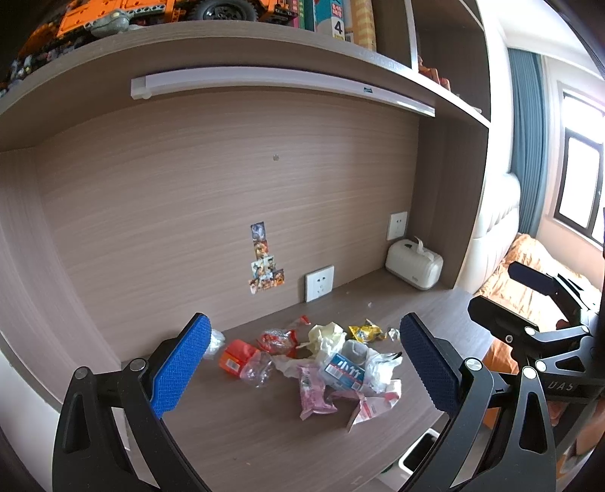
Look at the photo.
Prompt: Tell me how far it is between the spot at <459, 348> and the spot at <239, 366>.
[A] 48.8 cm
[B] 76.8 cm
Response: A

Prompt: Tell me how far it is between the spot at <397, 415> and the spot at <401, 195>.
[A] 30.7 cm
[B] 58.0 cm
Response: B

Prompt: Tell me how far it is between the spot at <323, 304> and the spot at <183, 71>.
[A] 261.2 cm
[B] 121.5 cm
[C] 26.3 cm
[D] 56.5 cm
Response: D

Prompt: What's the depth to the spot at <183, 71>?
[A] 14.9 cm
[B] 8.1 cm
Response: A

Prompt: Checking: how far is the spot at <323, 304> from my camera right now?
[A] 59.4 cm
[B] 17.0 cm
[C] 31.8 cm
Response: A

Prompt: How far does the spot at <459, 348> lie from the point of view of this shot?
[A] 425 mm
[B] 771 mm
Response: A

